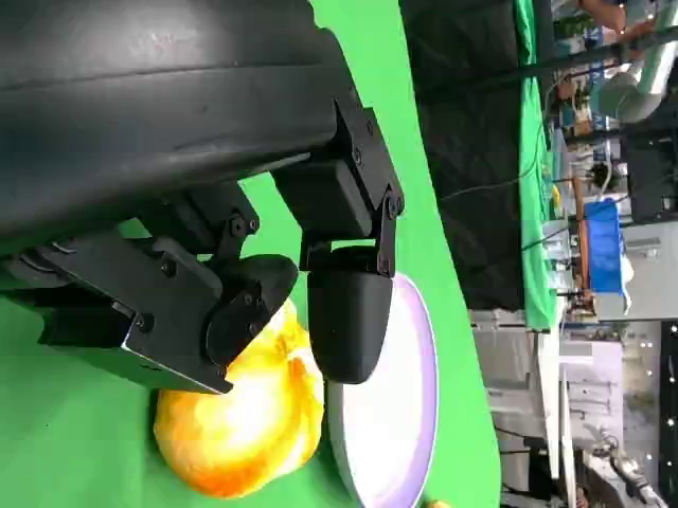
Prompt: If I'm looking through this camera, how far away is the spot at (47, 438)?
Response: The distance from the camera to the spot at (47, 438) is 14.1 cm.

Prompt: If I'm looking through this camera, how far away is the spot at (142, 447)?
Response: The distance from the camera to the spot at (142, 447) is 17.0 cm.

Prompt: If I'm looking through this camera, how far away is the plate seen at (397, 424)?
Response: The distance from the camera to the plate seen at (397, 424) is 38.6 cm.

